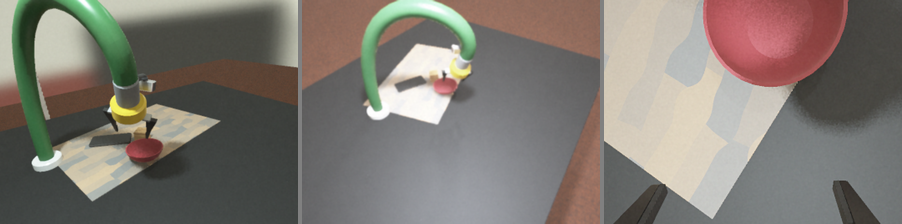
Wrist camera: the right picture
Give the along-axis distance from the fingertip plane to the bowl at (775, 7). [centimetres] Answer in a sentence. Depth-wise, along the approach, the bowl at (775, 7) lies in front of the fingers by 16.6 cm.
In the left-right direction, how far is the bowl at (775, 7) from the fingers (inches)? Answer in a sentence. Taken left-right from the claw, the bowl at (775, 7) is located 0.6 in right.
